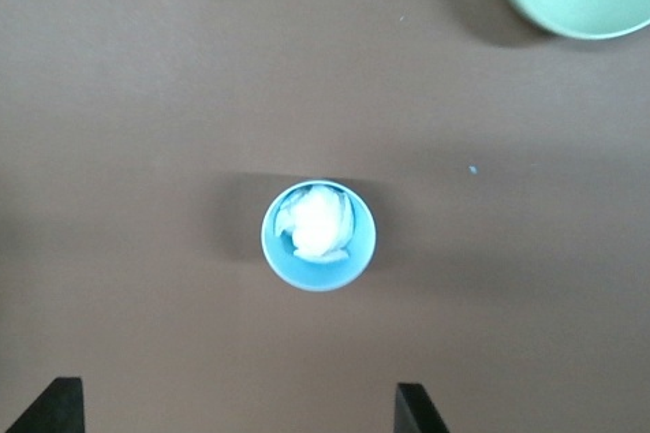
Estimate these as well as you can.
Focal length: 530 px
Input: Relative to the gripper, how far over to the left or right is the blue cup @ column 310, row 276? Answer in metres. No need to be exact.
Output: Roughly 0.04 m right for the blue cup @ column 310, row 276.
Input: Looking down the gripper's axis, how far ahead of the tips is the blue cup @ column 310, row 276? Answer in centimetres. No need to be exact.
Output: Estimated 22 cm.
